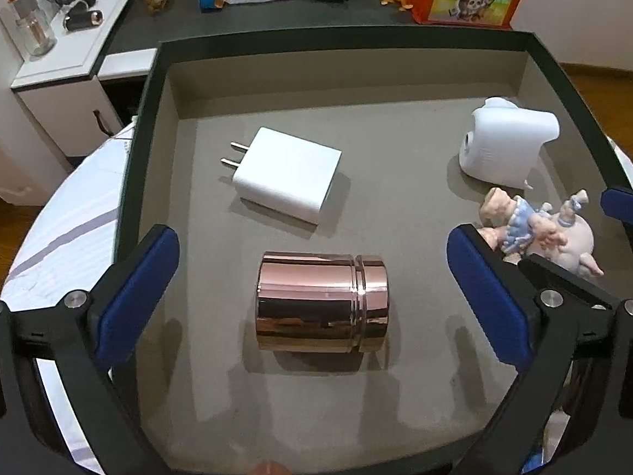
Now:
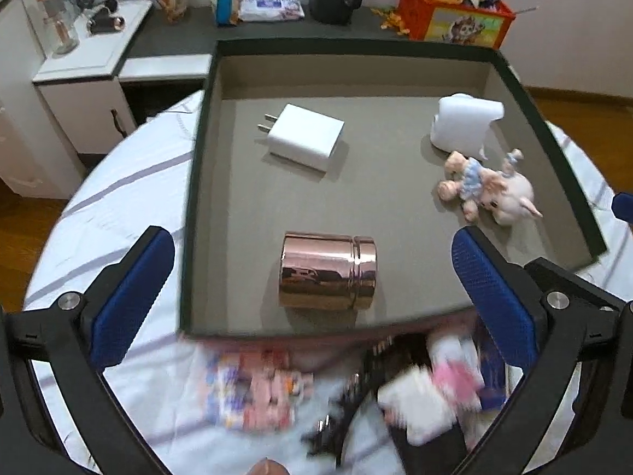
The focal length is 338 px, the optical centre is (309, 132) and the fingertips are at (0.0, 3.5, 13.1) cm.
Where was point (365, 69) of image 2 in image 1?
[368, 65]
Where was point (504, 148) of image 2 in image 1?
[551, 171]
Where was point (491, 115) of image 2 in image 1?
[542, 134]
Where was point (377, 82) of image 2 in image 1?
[384, 82]
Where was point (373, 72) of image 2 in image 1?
[378, 69]
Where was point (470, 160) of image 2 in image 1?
[517, 201]
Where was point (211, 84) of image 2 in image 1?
[148, 111]
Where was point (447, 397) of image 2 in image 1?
out of view
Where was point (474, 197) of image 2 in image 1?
[519, 249]
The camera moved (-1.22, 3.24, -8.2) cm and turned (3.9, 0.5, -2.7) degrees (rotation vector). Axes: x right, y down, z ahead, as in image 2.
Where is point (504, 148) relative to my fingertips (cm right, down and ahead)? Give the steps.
In image 1: (551, 171)
Lens distortion: too large to triangulate
Depth by eye ≈ 29.0 cm
Right of the camera ≈ 19.0 cm
Down from the camera ≈ 1.6 cm
From the fingertips = (right, down, depth) - fingertips = (19.0, 1.6, 29.0) - (0.0, 3.5, 13.1) = (19.0, -1.9, 15.9) cm
If I closed now, would that point be between the fingertips? no
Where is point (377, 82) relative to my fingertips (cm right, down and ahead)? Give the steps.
In image 1: (384, 82)
Lens distortion: small
Corrected for the turn = (384, 82) rotated by (-3.9, -0.5, 2.7) degrees = (382, 109)
Parallax in y = 109 - 82 = 27 px
Pixels from centre = 109 - 132 = -23 px
Depth = (focal length × move down - pixels from centre × move ahead) / parallax = (338 × 3.24 - (-23) × (-8.2)) / 27 = (1095.12 - 188.6) / 27 = 906.52 / 27 = 33.6 cm
Right of the camera ≈ 6.9 cm
Down from the camera ≈ -5.1 cm
From the fingertips = (right, down, depth) - fingertips = (6.9, -5.1, 33.6) - (0.0, 3.5, 13.1) = (6.9, -8.6, 20.5) cm
If I closed now, would that point be between the fingertips? no
